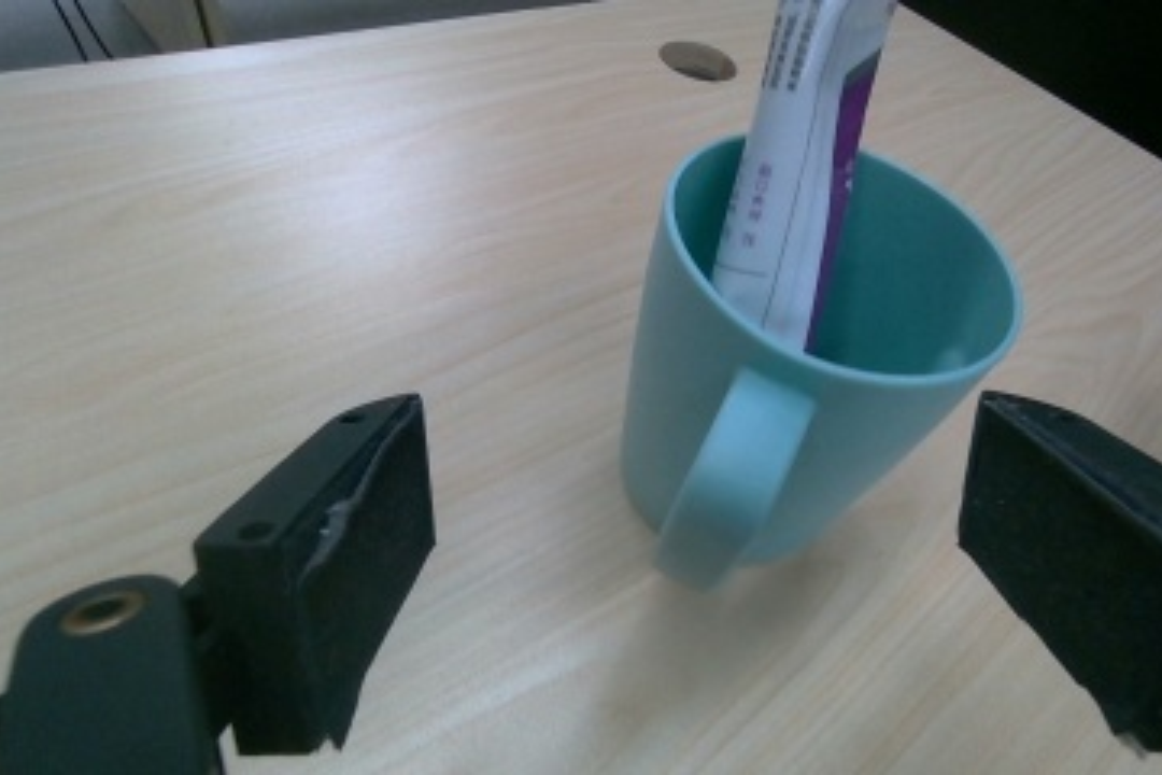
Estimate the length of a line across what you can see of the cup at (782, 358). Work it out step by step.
Actual size ≈ 7.7 cm
Opposite edges: (657, 233), (890, 466)
Apparent size = sqrt((890 - 657)^2 + (466 - 233)^2) = 330 px
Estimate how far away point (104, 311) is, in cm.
22.9
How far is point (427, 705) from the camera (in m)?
0.175
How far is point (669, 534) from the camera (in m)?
0.141
